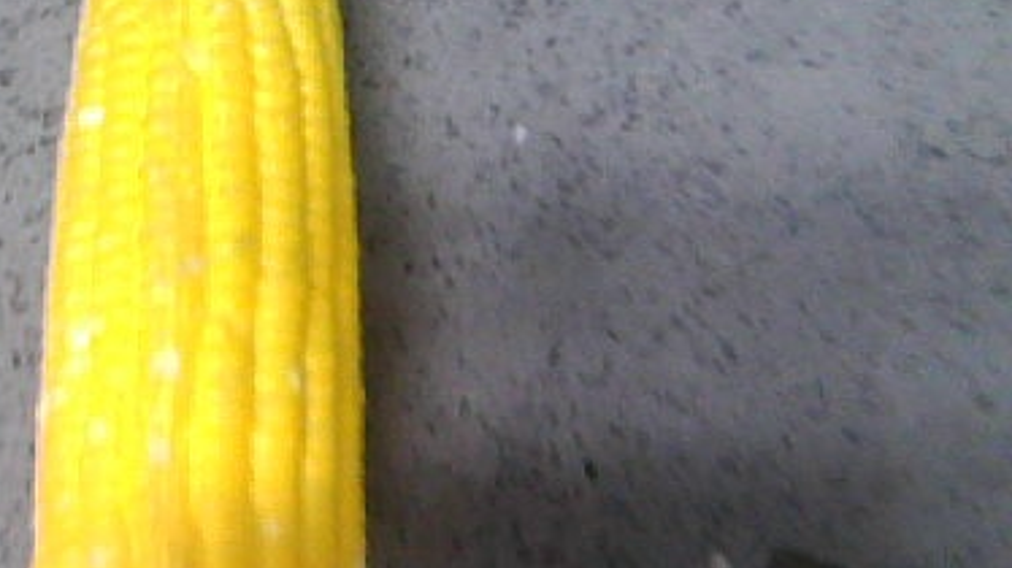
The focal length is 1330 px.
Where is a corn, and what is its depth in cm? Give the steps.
Position in the image: (198, 474)
Opposite edges: (52, 258), (355, 258)
Apparent size = 355 − 52 = 303 px
Physical size ≈ 4.7 cm
Depth = focal length × physical size / apparent size = 1330 × 4.7 / 303 = 20.6 cm
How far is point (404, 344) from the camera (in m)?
0.241
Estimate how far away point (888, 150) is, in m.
0.250
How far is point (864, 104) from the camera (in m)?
0.252
